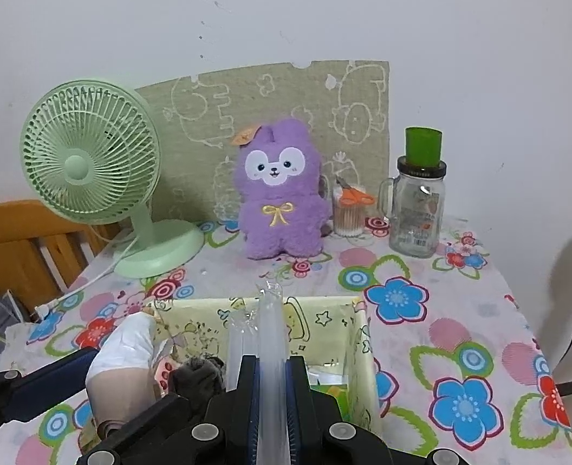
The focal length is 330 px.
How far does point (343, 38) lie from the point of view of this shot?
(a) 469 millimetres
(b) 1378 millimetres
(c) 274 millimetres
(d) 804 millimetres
a
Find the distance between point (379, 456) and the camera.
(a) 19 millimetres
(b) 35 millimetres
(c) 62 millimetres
c
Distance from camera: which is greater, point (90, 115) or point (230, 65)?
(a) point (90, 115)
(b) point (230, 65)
b
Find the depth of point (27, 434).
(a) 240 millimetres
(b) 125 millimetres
a
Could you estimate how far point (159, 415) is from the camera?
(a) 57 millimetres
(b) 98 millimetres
b
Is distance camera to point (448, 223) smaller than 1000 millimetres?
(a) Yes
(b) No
a
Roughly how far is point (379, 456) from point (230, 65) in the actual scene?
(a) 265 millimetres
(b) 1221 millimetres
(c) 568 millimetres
c
